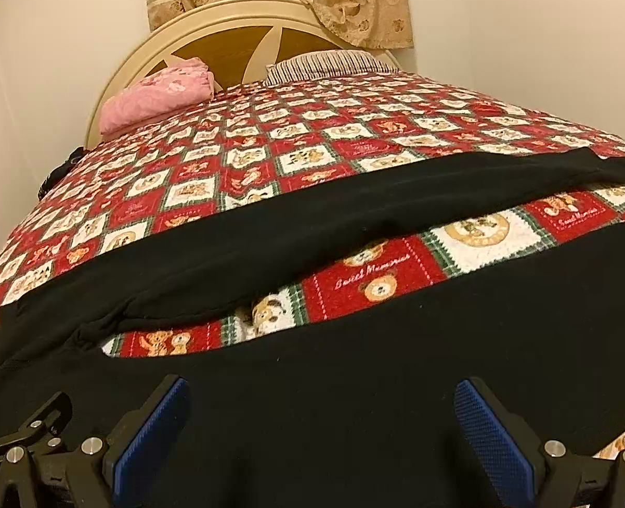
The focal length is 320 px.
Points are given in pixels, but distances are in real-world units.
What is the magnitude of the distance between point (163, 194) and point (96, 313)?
0.846 feet

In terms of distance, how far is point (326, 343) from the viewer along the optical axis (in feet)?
0.595

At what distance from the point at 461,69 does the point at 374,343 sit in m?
2.227

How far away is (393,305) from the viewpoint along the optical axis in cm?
18.6

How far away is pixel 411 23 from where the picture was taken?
153.1 centimetres

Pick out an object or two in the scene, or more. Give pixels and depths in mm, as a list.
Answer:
- striped pillow (329,67): 1345 mm
- round headboard (236,36): 1426 mm
- crotch (101,332): 231 mm

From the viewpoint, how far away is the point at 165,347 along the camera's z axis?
222 millimetres

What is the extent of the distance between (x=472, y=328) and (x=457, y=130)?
487 mm

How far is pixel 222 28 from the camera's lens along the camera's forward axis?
54.41 inches

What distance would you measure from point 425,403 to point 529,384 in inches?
2.25

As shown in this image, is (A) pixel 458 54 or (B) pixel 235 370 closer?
(B) pixel 235 370

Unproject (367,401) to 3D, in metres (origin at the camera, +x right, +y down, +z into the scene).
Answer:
(0.028, 0.075, 0.150)

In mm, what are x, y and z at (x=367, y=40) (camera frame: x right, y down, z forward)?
(302, -1234, 1528)

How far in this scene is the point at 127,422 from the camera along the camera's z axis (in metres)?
0.074

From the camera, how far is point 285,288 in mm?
238

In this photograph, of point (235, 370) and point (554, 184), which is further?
point (554, 184)

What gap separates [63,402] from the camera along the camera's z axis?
134mm

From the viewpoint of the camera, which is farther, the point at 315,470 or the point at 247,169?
the point at 247,169
